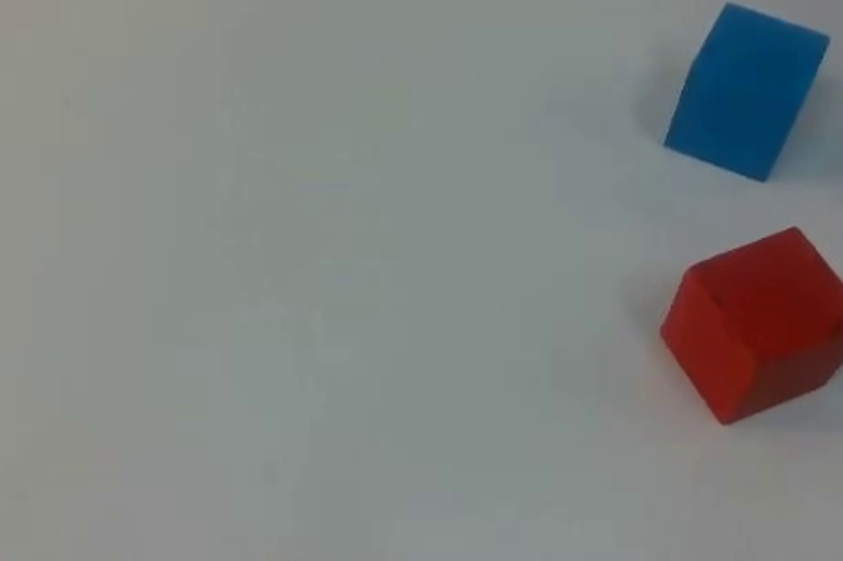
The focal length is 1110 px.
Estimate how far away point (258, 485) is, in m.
0.432
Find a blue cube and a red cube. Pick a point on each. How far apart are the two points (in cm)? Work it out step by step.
Blue cube: at (747, 88), depth ≈ 48.3 cm
Red cube: at (762, 324), depth ≈ 41.1 cm
Difference in the image plane ≈ 10.4 cm
Depth difference = 48.3 - 41.1 = 7.2 cm
Total distance = √(difference in the image plane² + depth difference²) = √(10.4² + 7.2²) = 12.6 cm
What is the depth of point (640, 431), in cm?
44.5
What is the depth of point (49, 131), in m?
0.537
